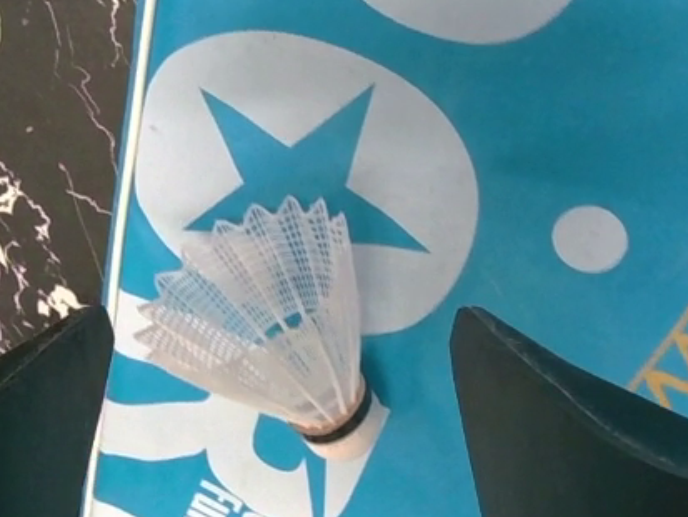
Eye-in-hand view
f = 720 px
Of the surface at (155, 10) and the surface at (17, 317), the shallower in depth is the surface at (155, 10).
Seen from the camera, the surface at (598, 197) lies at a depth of 180 mm.
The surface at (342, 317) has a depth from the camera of 203 mm.
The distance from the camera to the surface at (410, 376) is 225 mm.
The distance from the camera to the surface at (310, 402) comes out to 202 mm.
